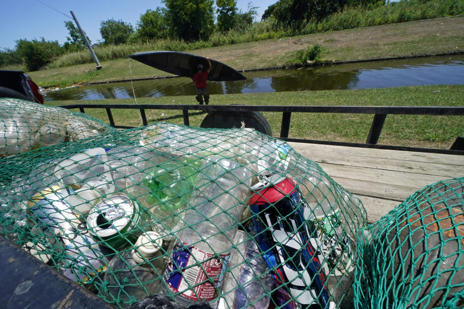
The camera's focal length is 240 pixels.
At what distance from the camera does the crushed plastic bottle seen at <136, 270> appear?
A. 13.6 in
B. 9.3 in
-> A. 13.6 in
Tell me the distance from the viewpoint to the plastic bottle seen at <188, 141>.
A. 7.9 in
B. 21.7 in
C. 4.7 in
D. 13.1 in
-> B. 21.7 in
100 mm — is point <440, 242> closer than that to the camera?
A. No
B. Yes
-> A. No
